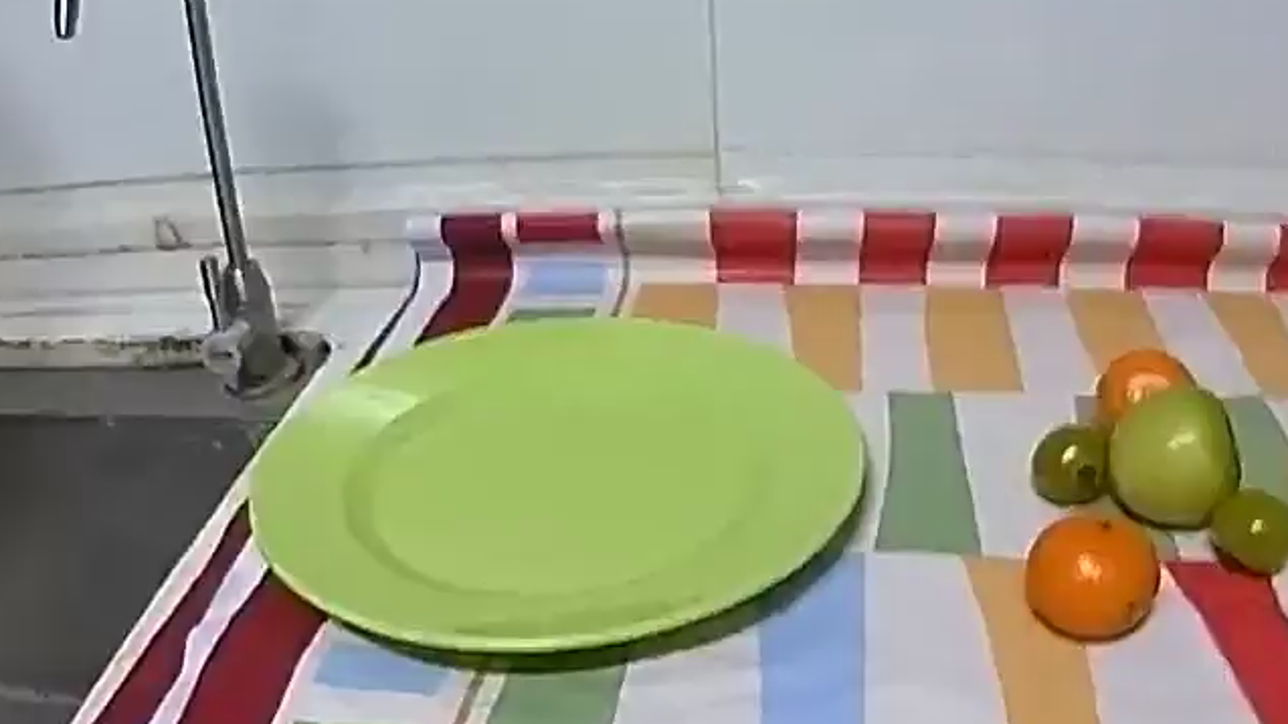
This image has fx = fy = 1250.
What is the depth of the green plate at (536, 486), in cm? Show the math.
True span ≈ 21.9 cm
Edges: (253, 486), (862, 486)
Span in the image = 862 - 253 = 609 px
Depth = focal length × true span / span in the image = 1250 × 21.9 / 609 = 45.0 cm
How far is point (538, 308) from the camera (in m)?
0.604
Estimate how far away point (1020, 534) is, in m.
0.427
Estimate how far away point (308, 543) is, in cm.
39.6
